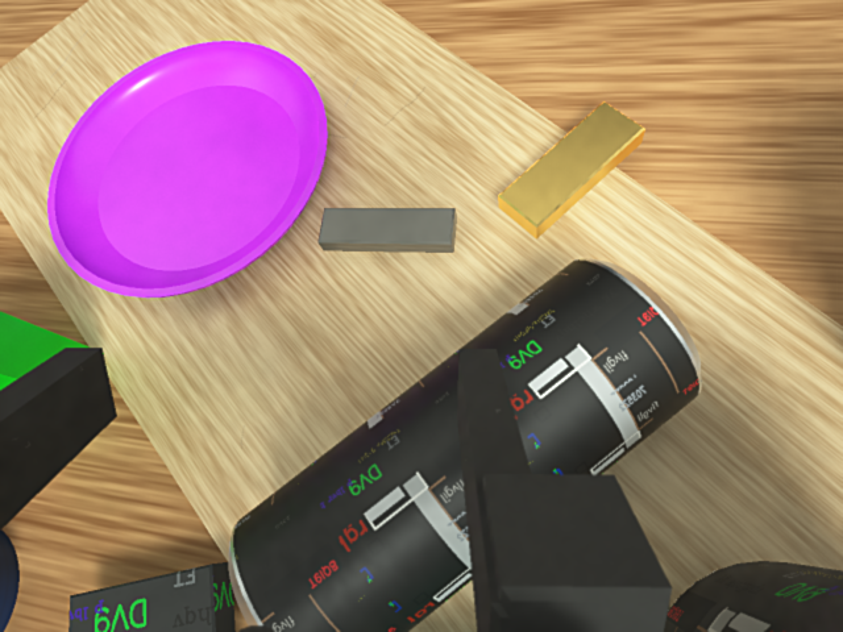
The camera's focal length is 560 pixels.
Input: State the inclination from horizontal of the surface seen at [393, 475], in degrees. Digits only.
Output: 8
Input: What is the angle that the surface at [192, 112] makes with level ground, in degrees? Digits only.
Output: 0
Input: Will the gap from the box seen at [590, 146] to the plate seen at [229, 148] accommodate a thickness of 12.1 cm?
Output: No.
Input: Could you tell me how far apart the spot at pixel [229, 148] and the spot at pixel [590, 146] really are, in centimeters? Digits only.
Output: 15.7
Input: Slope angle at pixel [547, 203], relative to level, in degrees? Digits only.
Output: 1
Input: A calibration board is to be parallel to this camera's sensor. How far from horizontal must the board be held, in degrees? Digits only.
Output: 23
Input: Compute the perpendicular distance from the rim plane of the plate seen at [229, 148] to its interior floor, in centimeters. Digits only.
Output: 1.1
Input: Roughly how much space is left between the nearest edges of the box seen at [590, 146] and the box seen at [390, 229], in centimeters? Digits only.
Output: 1.7
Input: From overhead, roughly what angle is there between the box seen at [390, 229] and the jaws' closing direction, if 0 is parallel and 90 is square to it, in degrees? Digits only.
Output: 6
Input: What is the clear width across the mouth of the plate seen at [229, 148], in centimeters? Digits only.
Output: 12.4
